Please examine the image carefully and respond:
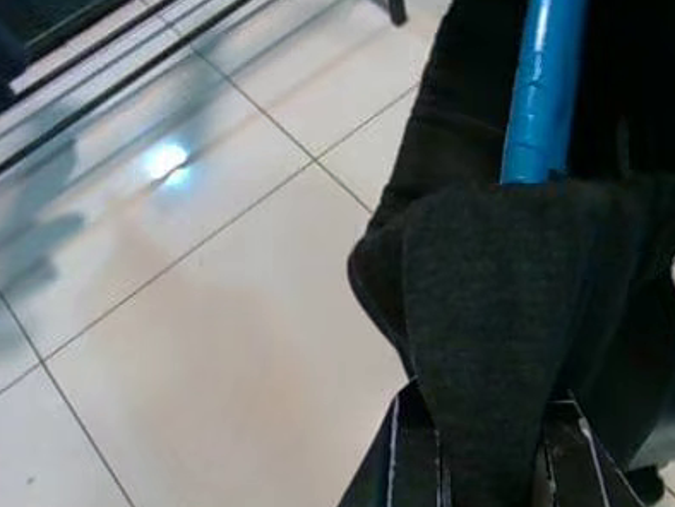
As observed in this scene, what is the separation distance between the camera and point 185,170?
115.9 centimetres

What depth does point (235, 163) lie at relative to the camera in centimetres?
114.6

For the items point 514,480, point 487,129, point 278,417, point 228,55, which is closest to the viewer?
point 514,480

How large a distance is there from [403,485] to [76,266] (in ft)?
3.598

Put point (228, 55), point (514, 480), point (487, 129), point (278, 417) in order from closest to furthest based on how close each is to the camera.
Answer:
1. point (514, 480)
2. point (487, 129)
3. point (278, 417)
4. point (228, 55)

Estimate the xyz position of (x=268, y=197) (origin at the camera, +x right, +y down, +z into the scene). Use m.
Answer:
(-0.104, -0.084, 1.090)

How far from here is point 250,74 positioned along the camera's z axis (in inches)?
49.50

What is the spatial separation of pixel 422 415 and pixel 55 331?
1.037 metres

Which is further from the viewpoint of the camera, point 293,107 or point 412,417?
point 293,107

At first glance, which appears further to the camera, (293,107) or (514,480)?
(293,107)

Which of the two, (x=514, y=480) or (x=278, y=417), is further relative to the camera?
(x=278, y=417)

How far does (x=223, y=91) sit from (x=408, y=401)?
1.217m

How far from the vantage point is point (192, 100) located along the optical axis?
1251 millimetres

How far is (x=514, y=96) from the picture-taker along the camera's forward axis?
0.143m

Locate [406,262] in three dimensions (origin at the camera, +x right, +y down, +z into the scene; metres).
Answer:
(0.009, 0.001, 0.087)

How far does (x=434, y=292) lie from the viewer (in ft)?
0.277

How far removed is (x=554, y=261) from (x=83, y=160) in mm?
1235

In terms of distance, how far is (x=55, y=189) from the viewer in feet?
3.915

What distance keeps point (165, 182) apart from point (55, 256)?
198 mm

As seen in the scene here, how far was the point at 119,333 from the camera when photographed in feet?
3.316

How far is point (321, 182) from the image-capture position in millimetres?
1087

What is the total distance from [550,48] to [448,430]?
92 millimetres

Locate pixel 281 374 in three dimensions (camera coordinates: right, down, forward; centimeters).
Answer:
(-7.2, 15.7, 91.5)
